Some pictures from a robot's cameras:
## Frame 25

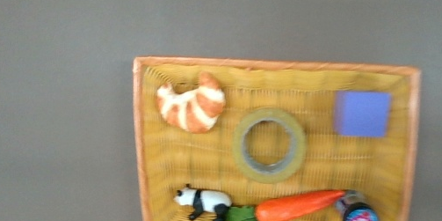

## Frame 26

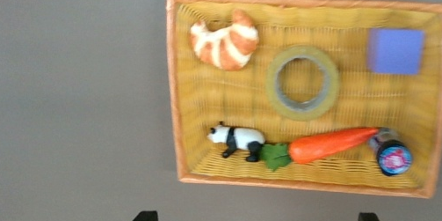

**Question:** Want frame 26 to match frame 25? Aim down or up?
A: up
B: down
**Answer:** A: up

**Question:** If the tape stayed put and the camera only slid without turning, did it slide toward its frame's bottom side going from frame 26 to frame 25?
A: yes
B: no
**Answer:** B: no

